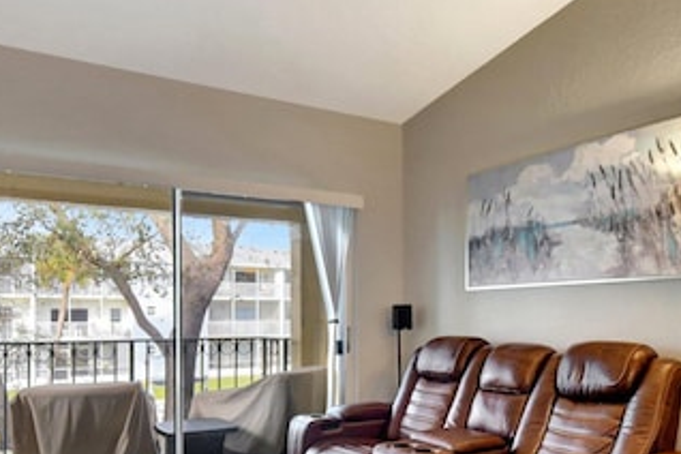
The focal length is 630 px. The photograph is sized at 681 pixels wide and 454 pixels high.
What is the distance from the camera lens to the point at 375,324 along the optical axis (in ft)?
14.8

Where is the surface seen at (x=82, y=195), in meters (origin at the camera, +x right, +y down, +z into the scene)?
(-1.44, -0.16, 3.55)

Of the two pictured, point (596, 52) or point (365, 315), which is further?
point (365, 315)

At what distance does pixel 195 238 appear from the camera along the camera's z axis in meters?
3.86

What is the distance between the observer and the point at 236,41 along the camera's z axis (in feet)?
11.9

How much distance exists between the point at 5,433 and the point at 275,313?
171cm

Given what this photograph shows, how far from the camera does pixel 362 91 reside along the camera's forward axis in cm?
432

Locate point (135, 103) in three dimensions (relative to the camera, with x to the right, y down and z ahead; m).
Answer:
(-1.18, -0.69, 3.75)

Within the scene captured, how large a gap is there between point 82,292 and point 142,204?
613 millimetres

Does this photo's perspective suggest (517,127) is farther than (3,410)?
Yes

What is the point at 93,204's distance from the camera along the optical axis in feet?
11.7

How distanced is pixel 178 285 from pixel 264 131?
45.7 inches

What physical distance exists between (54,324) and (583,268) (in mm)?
2845

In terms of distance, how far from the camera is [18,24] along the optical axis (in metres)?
3.26

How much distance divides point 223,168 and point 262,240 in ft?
1.69

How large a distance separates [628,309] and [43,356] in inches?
121

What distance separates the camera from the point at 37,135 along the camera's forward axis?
3.44 m

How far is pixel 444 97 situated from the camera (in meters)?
4.49

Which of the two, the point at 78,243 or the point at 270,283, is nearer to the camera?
the point at 78,243

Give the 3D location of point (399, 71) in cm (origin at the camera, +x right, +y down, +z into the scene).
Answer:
(36, -94, 413)

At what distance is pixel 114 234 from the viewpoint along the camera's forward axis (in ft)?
11.8
